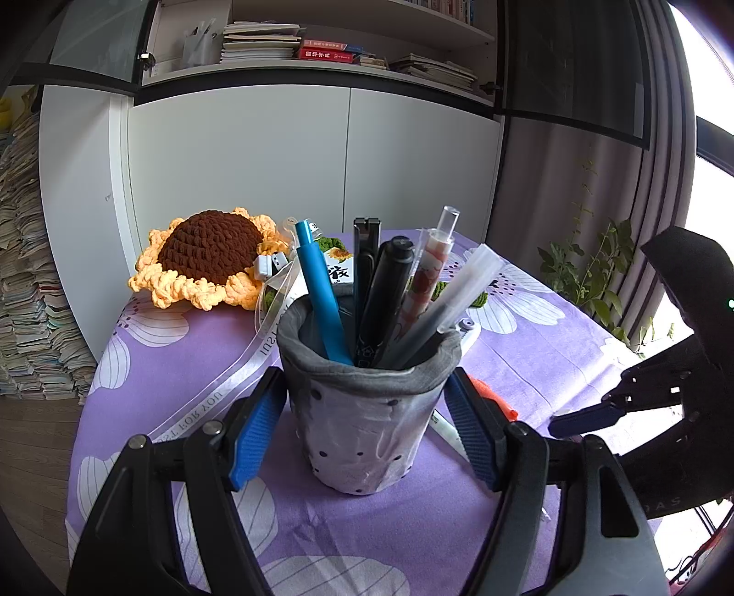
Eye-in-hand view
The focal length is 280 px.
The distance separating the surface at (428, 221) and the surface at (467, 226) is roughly 17 cm.
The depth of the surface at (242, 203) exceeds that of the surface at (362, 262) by 45 cm.
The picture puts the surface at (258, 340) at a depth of 22 cm.
